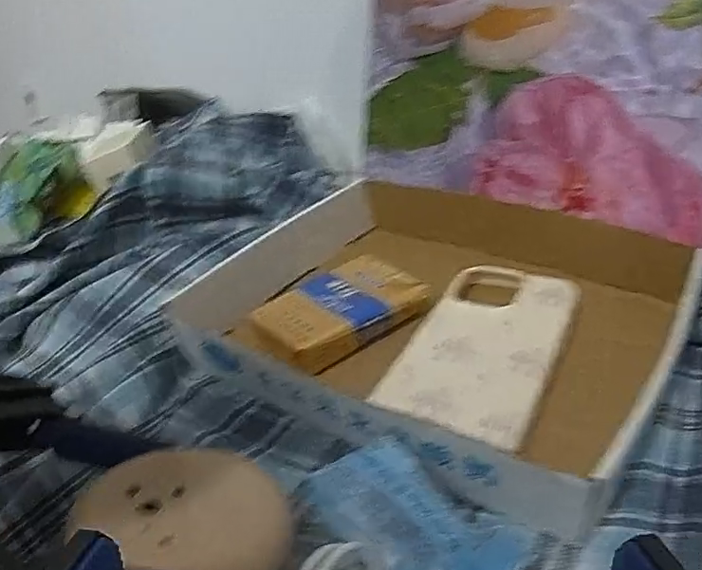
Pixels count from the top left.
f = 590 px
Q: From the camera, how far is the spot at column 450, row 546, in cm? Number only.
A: 16.5
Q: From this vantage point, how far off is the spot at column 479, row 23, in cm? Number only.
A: 40.4
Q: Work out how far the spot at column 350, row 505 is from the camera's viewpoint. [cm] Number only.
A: 19.3
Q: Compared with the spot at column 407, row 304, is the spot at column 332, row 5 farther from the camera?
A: Yep
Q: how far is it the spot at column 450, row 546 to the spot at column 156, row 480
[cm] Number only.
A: 10.9
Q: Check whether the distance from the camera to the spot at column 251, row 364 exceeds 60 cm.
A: Nope
